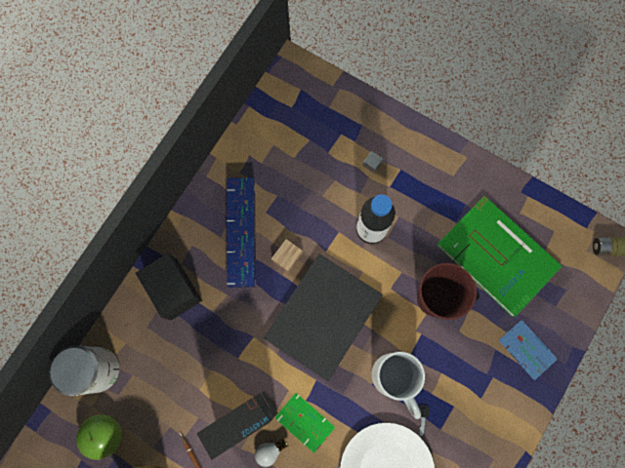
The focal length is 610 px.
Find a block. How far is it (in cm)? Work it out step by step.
Position in the image: (287, 255)
Edges: (279, 266), (294, 246)
Size in the image = sqrt((294 - 279)^2 + (266 - 246)^2) = 25 px
True size ≈ 4.3 cm
Depth = focal length * true size / size in the image = 610 * 4.3 / 25 = 104.9 cm
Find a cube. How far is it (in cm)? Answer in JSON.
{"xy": [372, 162], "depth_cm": 107.6}
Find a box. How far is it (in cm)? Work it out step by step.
Position in the image: (237, 425)
Edges: (229, 413), (245, 437)
Size in the image = sqrt((245 - 229)^2 + (437 - 413)^2) = 29 px
True size ≈ 4.0 cm
Depth = focal length * true size / size in the image = 610 * 4.0 / 29 = 84.1 cm
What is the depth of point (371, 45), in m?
1.979
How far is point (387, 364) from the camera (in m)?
1.023
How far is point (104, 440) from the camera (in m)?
0.948
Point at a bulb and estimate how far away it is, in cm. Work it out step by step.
Position in the image: (270, 452)
Edges: (257, 463), (281, 438)
Size in the image = sqrt((281 - 257)^2 + (463 - 438)^2) = 35 px
True size ≈ 5.2 cm
Depth = focal length * true size / size in the image = 610 * 5.2 / 35 = 90.6 cm
